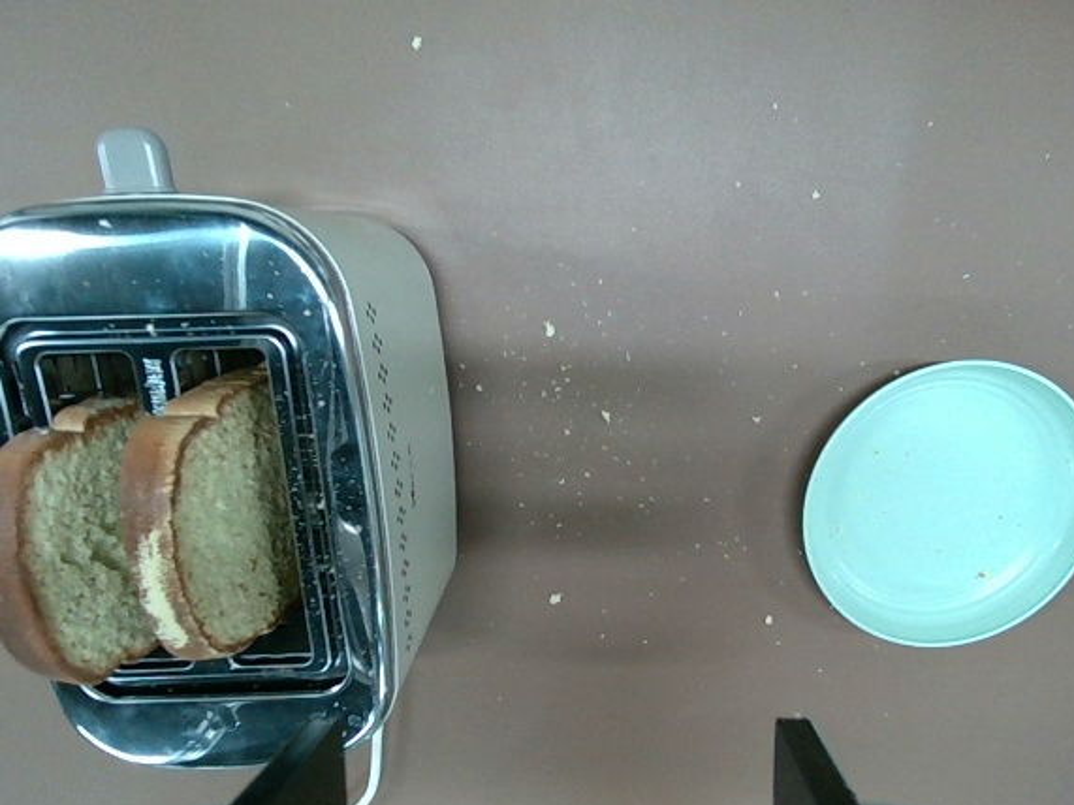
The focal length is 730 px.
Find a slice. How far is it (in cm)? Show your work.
Pixel: (72, 621)
Endpoints: (62, 411), (82, 683)
Apparent size = sqrt((82 - 62)^2 + (683 - 411)^2) = 273 px
Real size: about 10.4 cm
Depth = focal length * real size / apparent size = 730 * 10.4 / 273 = 27.8 cm
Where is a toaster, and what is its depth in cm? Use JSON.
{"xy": [143, 290], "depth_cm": 26.9}
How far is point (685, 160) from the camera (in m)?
0.433
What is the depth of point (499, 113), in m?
0.423
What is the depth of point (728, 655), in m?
0.525
